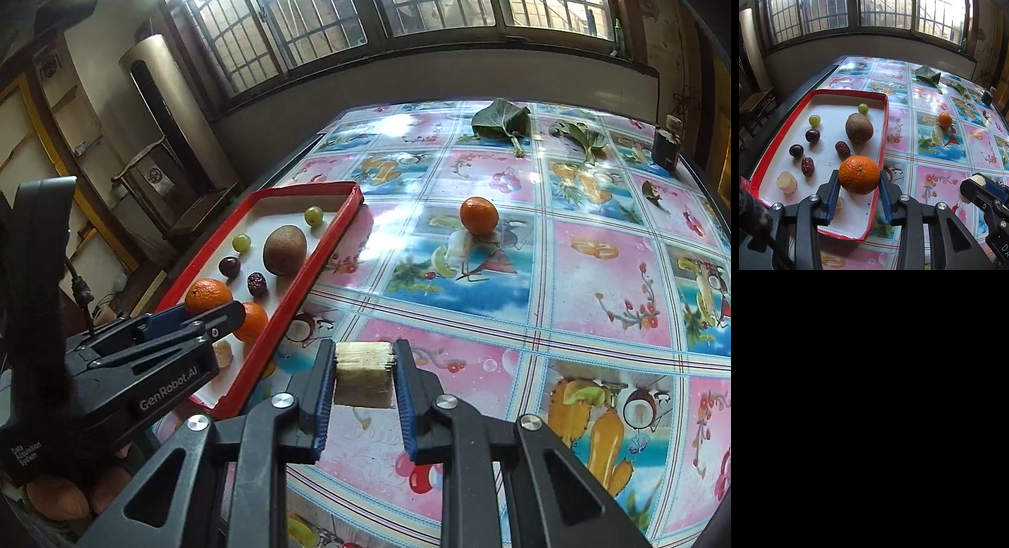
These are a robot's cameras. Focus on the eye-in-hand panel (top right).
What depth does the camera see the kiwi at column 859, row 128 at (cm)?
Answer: 20.5 cm or so.
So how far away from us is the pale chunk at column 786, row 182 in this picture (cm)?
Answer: Depth: 15.9 cm.
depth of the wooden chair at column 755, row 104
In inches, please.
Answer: Maybe 35.5 in.
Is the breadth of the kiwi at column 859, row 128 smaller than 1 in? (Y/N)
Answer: N
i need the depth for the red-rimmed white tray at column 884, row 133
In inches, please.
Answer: Maybe 8.3 in.
